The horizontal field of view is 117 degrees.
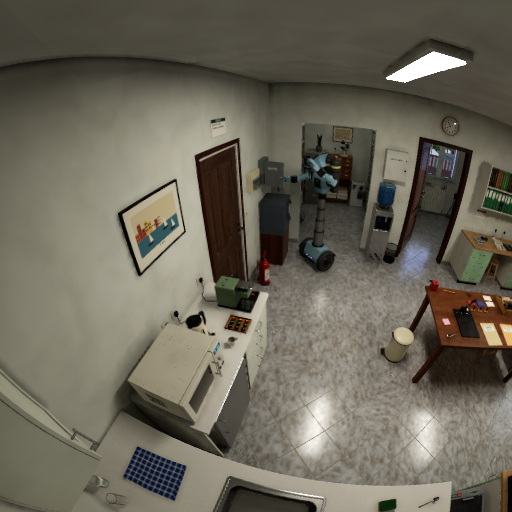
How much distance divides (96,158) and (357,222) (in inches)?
206.69

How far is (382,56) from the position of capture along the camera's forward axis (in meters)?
1.047

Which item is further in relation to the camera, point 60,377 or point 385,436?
point 385,436

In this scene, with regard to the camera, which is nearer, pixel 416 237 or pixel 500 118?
pixel 500 118

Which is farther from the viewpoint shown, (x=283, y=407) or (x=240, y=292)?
(x=283, y=407)

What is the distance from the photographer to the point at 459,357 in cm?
223.6

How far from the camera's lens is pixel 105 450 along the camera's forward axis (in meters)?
0.998

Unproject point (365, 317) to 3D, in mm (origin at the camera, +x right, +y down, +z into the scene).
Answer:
(1437, 807, 3008)

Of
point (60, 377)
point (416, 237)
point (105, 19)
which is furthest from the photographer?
point (416, 237)

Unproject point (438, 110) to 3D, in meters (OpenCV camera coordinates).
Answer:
(2.687, -2.142, 2.556)

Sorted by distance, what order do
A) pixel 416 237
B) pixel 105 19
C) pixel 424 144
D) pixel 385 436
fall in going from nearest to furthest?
pixel 105 19 < pixel 385 436 < pixel 424 144 < pixel 416 237

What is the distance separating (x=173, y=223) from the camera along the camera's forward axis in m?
1.669

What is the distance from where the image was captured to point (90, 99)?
2.673 ft

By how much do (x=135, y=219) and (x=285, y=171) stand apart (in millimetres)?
3112

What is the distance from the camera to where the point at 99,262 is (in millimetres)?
1095

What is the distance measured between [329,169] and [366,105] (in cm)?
121.4

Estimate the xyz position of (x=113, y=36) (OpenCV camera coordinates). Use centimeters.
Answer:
(-54.6, -84.1, 58.3)

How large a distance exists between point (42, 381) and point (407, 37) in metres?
2.207

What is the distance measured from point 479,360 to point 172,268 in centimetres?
372.5

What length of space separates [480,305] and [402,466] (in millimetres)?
1856

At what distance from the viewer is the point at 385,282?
3547 millimetres

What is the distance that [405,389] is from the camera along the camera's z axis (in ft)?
6.829

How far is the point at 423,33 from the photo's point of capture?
0.536 m
